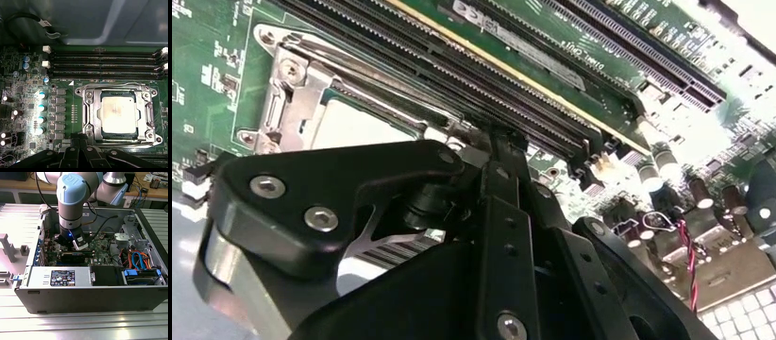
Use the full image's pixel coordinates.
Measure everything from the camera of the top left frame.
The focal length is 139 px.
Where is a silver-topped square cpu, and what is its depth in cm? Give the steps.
Location: (119, 114)
Opposite edges: (97, 115), (138, 115)
Apparent size = 138 − 97 = 41 px
True size ≈ 4.8 cm
Depth = focal length × true size ÷ apparent size = 139 × 4.8 ÷ 41 = 16.3 cm
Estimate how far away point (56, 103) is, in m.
0.171
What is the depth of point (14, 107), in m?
0.172
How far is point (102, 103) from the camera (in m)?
0.164
